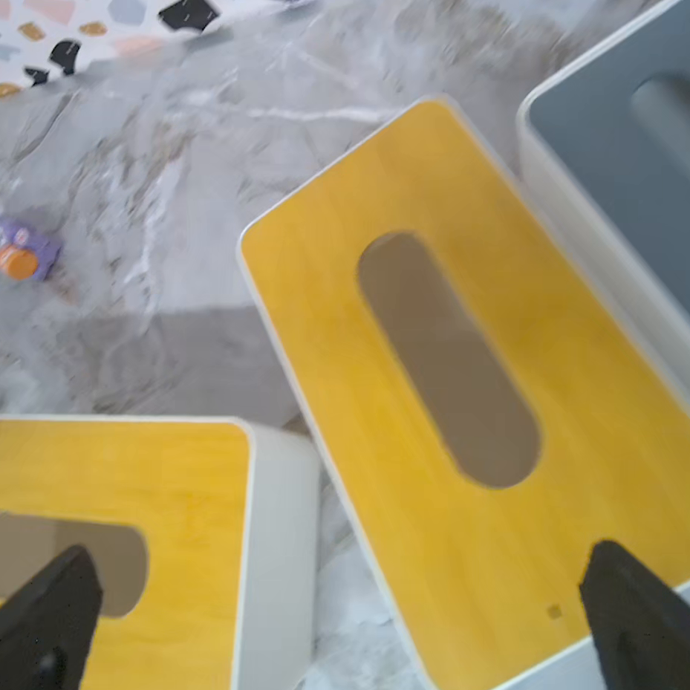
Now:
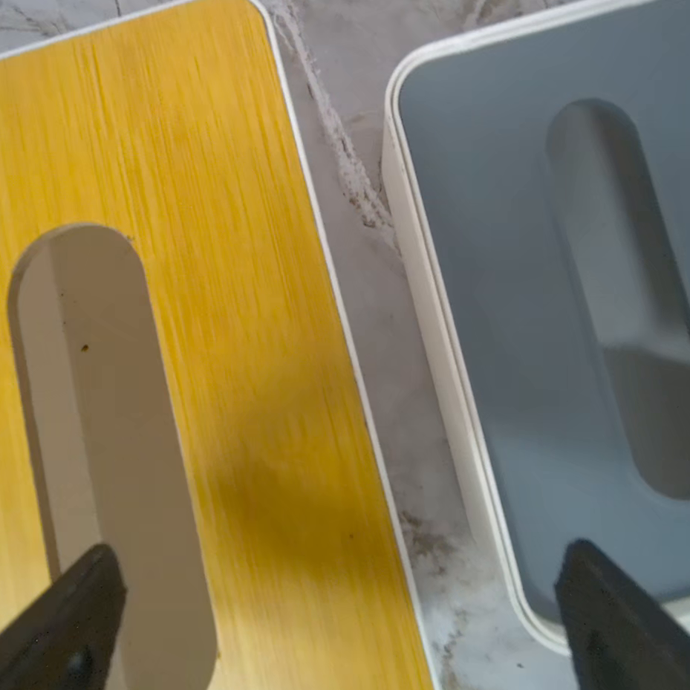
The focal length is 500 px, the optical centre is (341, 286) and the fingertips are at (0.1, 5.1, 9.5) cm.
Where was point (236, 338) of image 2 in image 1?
[486, 258]
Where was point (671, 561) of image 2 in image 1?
out of view
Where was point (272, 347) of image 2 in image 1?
[509, 255]
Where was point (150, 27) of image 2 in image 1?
[388, 131]
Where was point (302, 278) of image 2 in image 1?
[514, 217]
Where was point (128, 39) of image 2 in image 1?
[378, 141]
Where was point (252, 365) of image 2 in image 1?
[501, 267]
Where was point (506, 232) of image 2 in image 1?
[631, 166]
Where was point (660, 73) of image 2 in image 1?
out of view
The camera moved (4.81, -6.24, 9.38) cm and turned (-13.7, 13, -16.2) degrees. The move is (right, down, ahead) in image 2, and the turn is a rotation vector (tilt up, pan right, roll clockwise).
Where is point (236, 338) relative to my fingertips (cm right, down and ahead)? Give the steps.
Match in image 1: (486, 258)
Lens distortion: small
Corrected for the turn = (486, 258) rotated by (13.7, -13, 16.2) degrees = (391, 165)
Parallax in y = 165 - 338 = -173 px
Pixels from centre = 165 - 286 = -121 px
Depth = (focal length * move down - pixels from centre * move ahead) / parallax = (500 * (-6.24) - (-121) * 9.38) / (-173) = (-3120 - (-1134.98)) / (-173) = -1985.02 / (-173) = 11.5 cm
Right of the camera = (x - centre x) * depth / focal length = (236 - 341) * 11.5 / 500 = -2.4 cm
Down from the camera = (y - centre y) * depth / focal length = (338 - 286) * 11.5 / 500 = 1.2 cm
Offset = (right, down, depth) - fingertips = (-2.4, 1.2, 11.5) - (0.1, 5.1, 9.5) = (-2.5, -3.9, 2.0) cm
Between the fingers? no
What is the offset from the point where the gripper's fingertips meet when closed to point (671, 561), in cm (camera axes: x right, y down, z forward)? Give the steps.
Match in image 1: out of view, so can't triangulate
Estimated depth ~ 14.2 cm
Right of the camera ~ 9.4 cm
Down from the camera ~ 7.3 cm
Offset = (right, down, depth) - fingertips = (9.4, 7.3, 14.2) - (0.1, 5.1, 9.5) = (9.3, 2.2, 4.7) cm
Between the fingers? no
